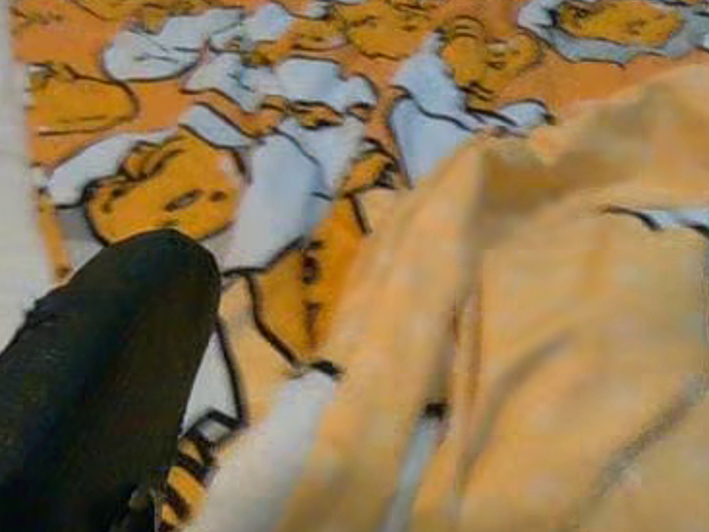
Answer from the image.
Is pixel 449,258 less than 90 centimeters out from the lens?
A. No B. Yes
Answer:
B
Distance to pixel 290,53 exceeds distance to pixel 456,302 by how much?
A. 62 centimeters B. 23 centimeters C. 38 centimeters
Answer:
C
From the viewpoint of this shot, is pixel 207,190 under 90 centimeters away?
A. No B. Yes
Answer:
B
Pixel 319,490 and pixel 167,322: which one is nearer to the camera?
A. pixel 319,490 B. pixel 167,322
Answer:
B
